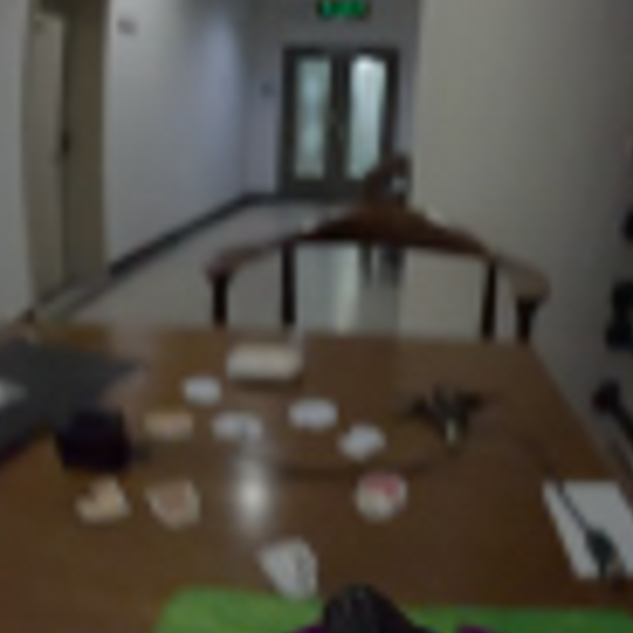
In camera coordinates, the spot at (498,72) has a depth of 141cm.
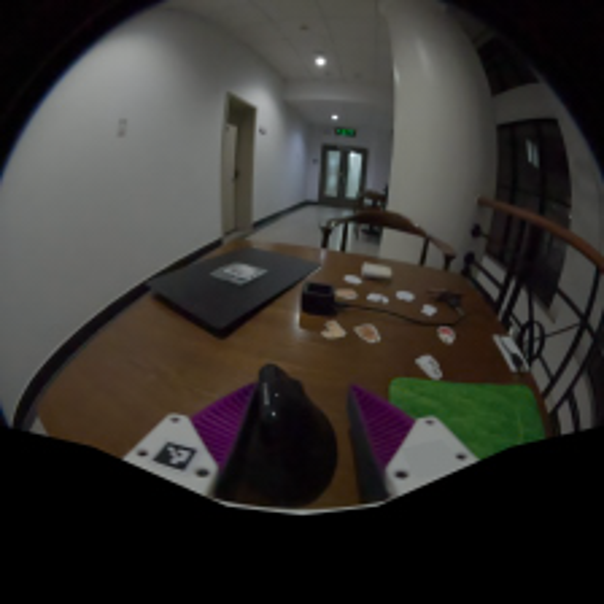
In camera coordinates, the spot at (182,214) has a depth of 205cm.
